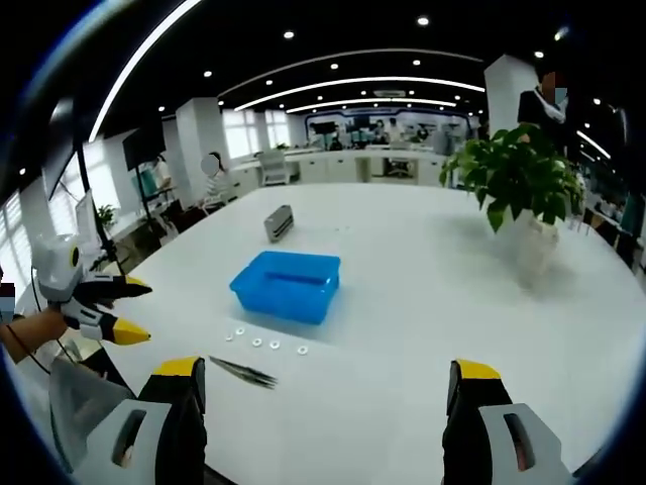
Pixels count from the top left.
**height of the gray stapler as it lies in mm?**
67

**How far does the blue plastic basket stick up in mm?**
55

